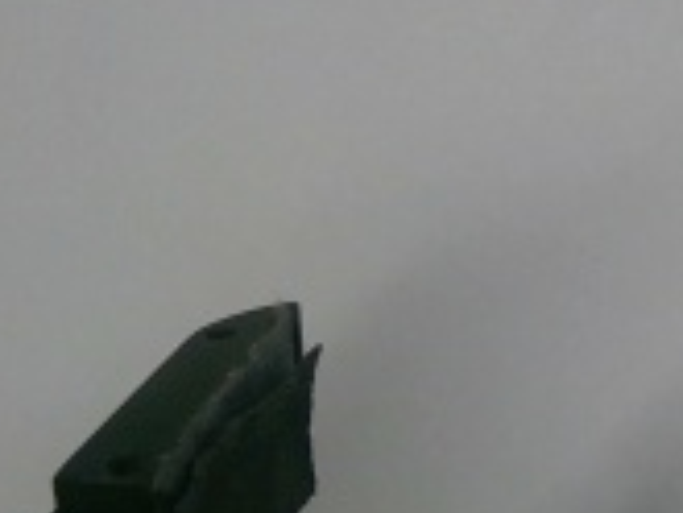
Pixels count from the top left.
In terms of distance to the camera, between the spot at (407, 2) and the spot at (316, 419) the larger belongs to the spot at (407, 2).
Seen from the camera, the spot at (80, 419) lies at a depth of 18.4 centimeters.
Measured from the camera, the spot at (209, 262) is 20.0 centimeters away.
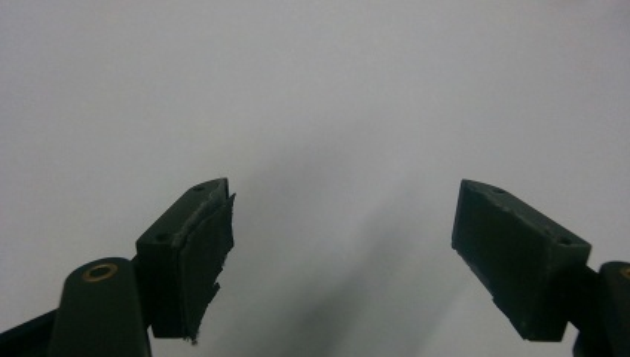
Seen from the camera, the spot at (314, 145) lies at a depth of 17.5 centimeters.
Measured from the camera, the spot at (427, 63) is 21.1 centimeters away.
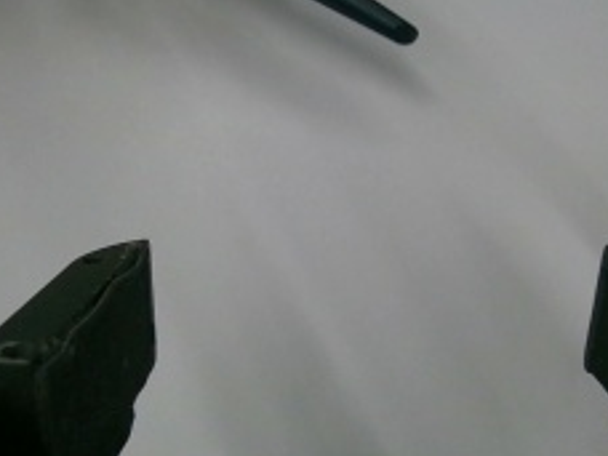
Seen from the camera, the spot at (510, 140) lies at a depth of 24.0 centimeters.
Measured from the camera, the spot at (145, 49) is 26.7 centimeters away.
